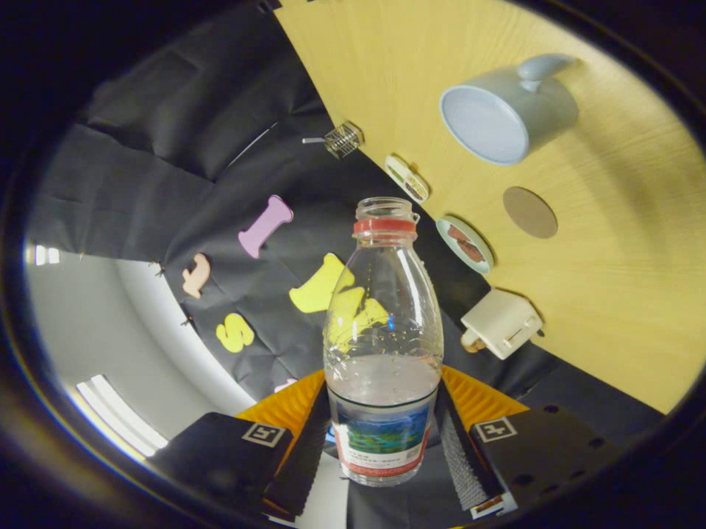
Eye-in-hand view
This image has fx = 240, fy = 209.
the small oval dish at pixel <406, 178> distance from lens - 22.4 in
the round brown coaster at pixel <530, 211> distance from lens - 10.3 in
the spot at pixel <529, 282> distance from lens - 16.8 in
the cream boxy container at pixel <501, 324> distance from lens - 18.7 in
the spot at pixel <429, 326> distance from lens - 3.9 in
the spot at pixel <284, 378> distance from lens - 41.0 in
